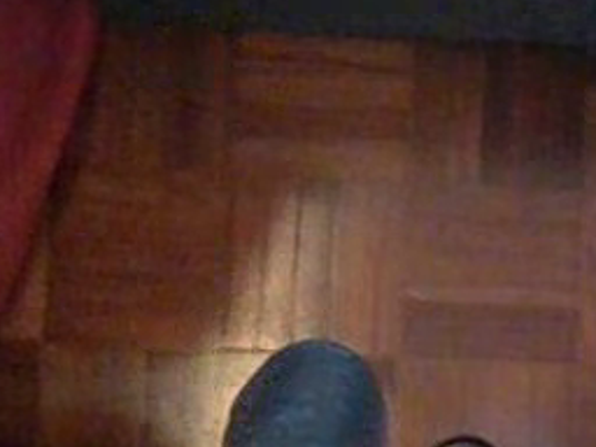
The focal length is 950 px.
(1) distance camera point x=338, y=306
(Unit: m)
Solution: about 0.666 meters
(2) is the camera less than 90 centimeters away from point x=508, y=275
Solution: yep
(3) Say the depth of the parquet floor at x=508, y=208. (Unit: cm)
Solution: about 66.3 centimeters
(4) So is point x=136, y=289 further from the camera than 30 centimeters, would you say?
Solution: yep
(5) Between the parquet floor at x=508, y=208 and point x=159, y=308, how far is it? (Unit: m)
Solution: about 0.257 meters
